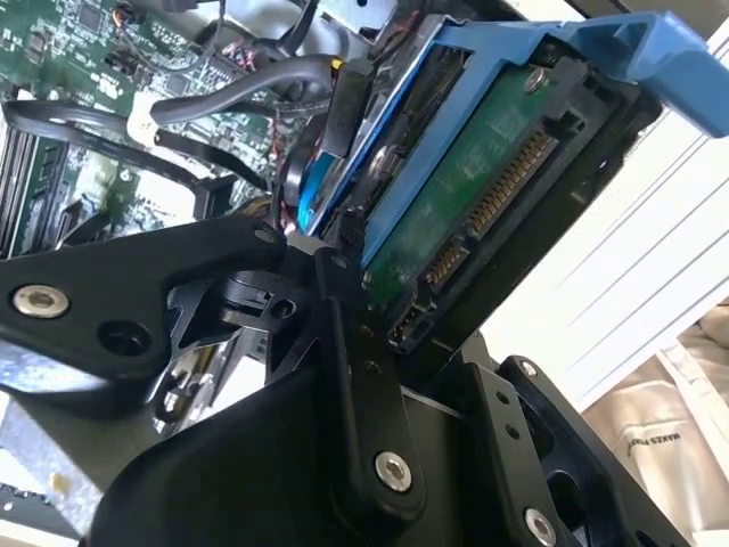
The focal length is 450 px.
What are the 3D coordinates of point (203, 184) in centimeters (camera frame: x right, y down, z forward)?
(-5.2, -2.9, 14.7)

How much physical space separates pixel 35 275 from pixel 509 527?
7.8cm

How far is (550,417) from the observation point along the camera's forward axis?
0.340 feet

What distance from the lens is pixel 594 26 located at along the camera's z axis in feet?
0.28

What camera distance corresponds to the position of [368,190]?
0.521 feet

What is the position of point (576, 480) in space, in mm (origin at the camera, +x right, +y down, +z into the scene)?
(45, 43, 93)

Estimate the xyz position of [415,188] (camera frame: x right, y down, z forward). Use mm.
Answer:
(14, -23, 124)

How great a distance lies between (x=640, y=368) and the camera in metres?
0.58

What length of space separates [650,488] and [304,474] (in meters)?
0.59

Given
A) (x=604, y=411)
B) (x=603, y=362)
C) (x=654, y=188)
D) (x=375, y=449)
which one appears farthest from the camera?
(x=604, y=411)

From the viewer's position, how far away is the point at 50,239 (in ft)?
1.10

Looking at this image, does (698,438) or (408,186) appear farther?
(698,438)

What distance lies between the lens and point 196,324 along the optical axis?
0.10 metres

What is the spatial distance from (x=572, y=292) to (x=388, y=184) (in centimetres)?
30.6

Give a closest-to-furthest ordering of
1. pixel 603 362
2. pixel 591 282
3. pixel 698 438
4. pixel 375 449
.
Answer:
pixel 375 449 → pixel 591 282 → pixel 603 362 → pixel 698 438

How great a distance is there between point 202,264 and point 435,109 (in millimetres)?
85

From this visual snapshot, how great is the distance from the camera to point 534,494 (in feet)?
0.23

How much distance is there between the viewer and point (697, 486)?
479 mm

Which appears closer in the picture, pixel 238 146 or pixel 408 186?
pixel 408 186

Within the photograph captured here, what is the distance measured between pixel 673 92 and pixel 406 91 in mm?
105

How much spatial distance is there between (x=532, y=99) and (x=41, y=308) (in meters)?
0.10

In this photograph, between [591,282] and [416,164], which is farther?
[591,282]

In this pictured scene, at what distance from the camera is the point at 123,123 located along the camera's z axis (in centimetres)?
18.9
